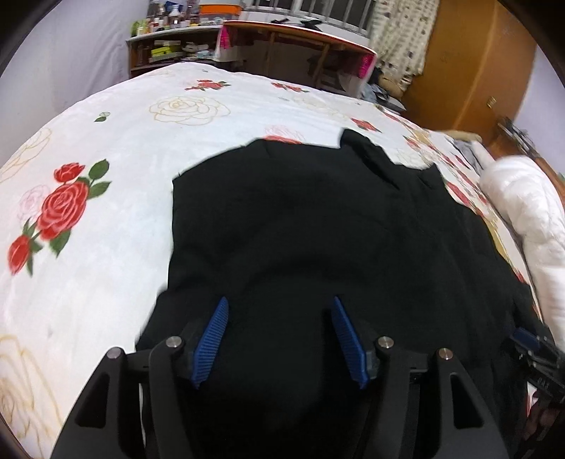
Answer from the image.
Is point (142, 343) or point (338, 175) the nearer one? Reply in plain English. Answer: Closer: point (142, 343)
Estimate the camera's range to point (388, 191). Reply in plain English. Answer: It's 239 millimeters away.
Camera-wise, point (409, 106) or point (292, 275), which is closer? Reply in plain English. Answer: Point (292, 275), I think.
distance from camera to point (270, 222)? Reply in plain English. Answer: 152 millimeters from the camera.
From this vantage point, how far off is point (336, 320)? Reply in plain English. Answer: Somewhere near 103 millimeters.
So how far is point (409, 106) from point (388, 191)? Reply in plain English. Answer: Estimated: 1729 millimeters.
